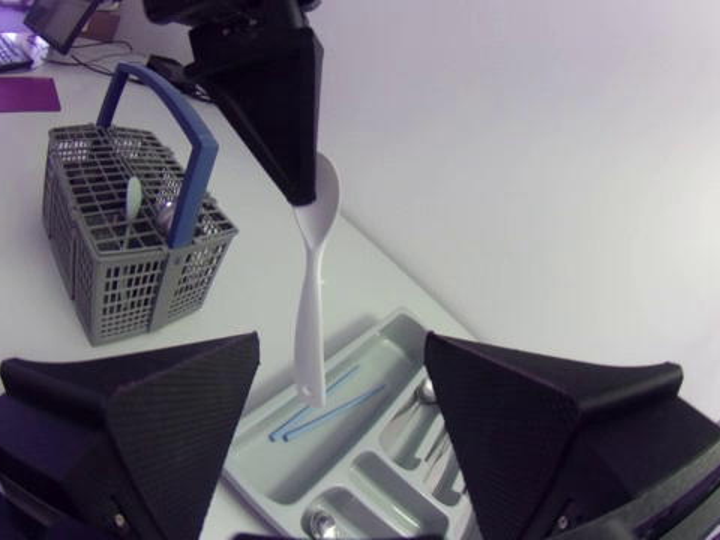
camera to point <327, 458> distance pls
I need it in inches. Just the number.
11.9
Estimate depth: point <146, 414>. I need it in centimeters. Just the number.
4.9
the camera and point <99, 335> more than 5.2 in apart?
Yes.
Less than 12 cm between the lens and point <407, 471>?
No.
